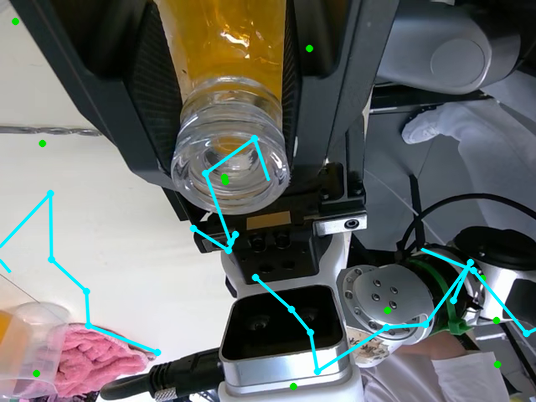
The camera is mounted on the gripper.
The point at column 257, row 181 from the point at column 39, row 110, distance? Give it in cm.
21.5 centimetres
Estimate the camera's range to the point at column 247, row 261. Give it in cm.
13.2 centimetres
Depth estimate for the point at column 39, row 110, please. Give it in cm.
22.3 centimetres
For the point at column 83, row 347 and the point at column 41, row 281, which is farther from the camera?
the point at column 83, row 347
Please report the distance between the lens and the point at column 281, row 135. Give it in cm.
8.0 centimetres
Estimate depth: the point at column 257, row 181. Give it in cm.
8.7 centimetres
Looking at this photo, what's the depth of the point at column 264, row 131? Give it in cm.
7.7 centimetres
